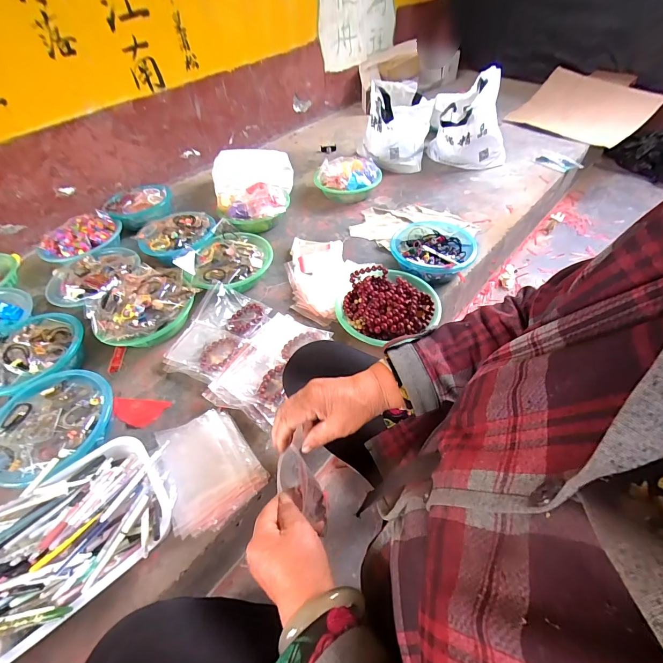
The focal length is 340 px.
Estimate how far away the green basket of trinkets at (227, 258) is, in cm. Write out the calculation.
Edges: (194, 260), (273, 260)
Physical size ≈ 21.8 cm
Size in pixels = 273 − 194 = 79 px
Distance from the camera = focal length × physical size ÷ size in pixels = 340 × 21.8 ÷ 79 = 93.8 cm
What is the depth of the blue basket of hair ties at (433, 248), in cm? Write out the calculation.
Edges: (390, 252), (478, 252)
Physical size ≈ 24.9 cm
Size in pixels = 478 − 390 = 88 px
Distance from the camera = focal length × physical size ÷ size in pixels = 340 × 24.9 ÷ 88 = 96.2 cm
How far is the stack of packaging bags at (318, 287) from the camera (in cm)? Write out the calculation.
Edges: (331, 241), (322, 325)
Physical size ≈ 23.8 cm
Size in pixels = √((331 − 322)² + (325 − 241)²) = 84 px
Distance from the camera = focal length × physical size ÷ size in pixels = 340 × 23.8 ÷ 84 = 96.3 cm
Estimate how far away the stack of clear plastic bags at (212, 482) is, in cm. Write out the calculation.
Edges: (174, 428), (219, 529)
Physical size ≈ 20.3 cm
Size in pixels = √((219 − 174)² + (529 − 428)²) = 111 px
Distance from the camera = focal length × physical size ÷ size in pixels = 340 × 20.3 ÷ 111 = 62.2 cm
